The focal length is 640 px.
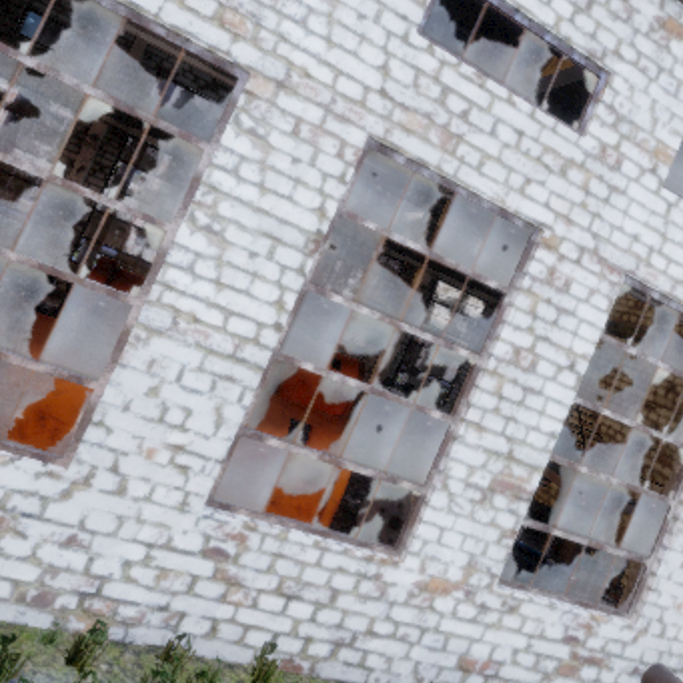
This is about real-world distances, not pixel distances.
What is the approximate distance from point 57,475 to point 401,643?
5.18m

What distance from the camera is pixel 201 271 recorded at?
313 inches

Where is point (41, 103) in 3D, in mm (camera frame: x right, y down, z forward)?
(-18027, -14810, 40898)

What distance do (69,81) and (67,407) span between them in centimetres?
525

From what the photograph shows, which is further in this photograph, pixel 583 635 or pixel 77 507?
pixel 583 635

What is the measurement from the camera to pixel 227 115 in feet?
25.5

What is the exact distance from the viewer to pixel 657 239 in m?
9.32

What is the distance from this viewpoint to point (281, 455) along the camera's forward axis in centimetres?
1171

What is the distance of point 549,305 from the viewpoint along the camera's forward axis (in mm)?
9102

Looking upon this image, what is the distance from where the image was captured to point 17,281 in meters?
23.0

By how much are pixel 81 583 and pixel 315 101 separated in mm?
6402

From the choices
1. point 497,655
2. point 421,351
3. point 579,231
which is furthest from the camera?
point 421,351

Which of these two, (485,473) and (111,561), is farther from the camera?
(485,473)

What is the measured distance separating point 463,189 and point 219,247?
3362mm

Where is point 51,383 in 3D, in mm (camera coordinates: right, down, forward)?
(-4335, 562, 10651)

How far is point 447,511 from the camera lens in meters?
9.34

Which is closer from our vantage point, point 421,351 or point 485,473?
point 485,473

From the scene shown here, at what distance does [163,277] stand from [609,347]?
1763 centimetres

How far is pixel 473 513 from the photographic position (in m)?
9.45

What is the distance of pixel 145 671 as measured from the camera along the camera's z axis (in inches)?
300

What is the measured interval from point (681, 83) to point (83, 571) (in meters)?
10.5

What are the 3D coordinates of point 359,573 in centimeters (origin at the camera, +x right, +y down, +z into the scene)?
(32, 313, 919)

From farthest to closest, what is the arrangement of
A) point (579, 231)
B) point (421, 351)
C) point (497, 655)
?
point (421, 351)
point (497, 655)
point (579, 231)
